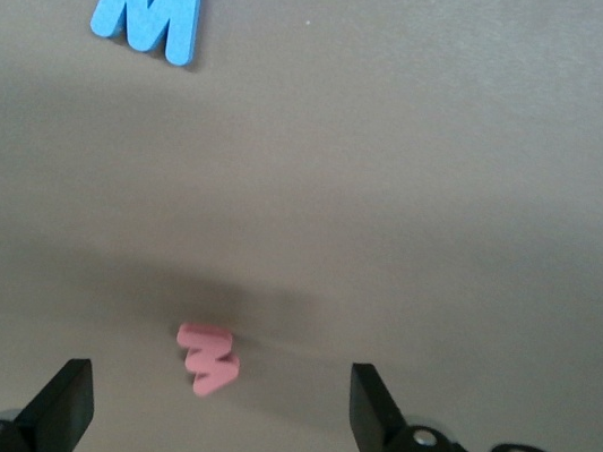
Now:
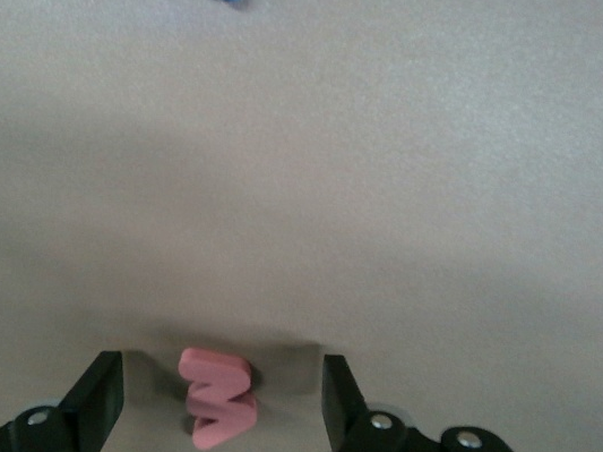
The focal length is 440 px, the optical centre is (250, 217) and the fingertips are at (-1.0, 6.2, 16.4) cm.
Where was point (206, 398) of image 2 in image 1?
[199, 360]
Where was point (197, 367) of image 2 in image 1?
[190, 338]
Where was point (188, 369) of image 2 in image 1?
[183, 340]
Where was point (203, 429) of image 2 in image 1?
[197, 381]
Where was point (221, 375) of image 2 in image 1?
[208, 343]
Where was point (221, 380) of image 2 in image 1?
[209, 346]
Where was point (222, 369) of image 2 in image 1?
[209, 339]
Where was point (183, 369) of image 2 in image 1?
[179, 340]
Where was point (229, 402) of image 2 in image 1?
[218, 361]
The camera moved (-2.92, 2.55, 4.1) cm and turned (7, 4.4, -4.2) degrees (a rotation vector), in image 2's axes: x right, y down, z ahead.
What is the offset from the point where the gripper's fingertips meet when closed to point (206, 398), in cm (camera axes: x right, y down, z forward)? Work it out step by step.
Match in image 1: (199, 360)
Lens distortion: small
With the camera's turn undone = (199, 360) rotated by (-7, -4.4, 4.2) degrees = (148, 419)
Parallax in x = 148 - 206 = -58 px
Pixels from centre = 148 - 250 = -102 px
Depth = (focal length * move right - pixels from centre * move ahead) / parallax = (440 * (-2.92) - (-102) * 4.1) / (-58) = (-1284.8 - (-418.2)) / (-58) = -866.6 / (-58) = 14.9 cm
Right of the camera = (x - centre x) * depth / focal length = (206 - 250) * 14.9 / 440 = -1.5 cm
Down from the camera = (y - centre y) * depth / focal length = (398 - 217) * 14.9 / 440 = 6.1 cm
From the fingertips = (right, down, depth) - fingertips = (-1.5, 6.1, 14.9) - (-1.0, 6.2, 16.4) = (-0.5, -0.1, -1.5) cm
Would closing now pinch that exact spot? yes
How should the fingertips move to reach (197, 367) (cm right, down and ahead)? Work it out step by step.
Match in image 1: (190, 338)
Lens distortion: small
With the camera's turn undone = (190, 338) rotated by (-7, -4.4, 4.2) degrees = (141, 394)
Parallax in x = 141 - 197 = -56 px
Pixels from centre = 141 - 250 = -109 px
Depth = (focal length * move right - pixels from centre * move ahead) / parallax = (440 * (-2.92) - (-109) * 4.1) / (-56) = (-1284.8 - (-446.9)) / (-56) = -837.9 / (-56) = 15.0 cm
Right of the camera = (x - centre x) * depth / focal length = (197 - 250) * 15.0 / 440 = -1.8 cm
Down from the camera = (y - centre y) * depth / focal length = (367 - 217) * 15.0 / 440 = 5.1 cm
From the fingertips = (right, down, depth) - fingertips = (-1.8, 5.1, 15.0) - (-1.0, 6.2, 16.4) = (-0.8, -1.1, -1.4) cm
Would closing now pinch that exact spot? maybe
